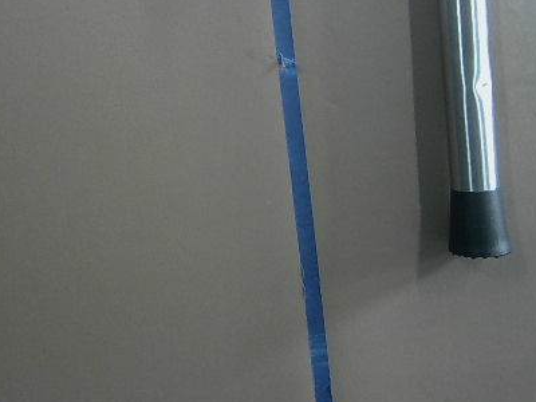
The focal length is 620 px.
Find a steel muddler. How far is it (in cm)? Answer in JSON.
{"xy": [465, 54], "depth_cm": 32.6}
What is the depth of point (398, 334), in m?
0.357
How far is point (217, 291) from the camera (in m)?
0.355
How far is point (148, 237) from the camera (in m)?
0.352
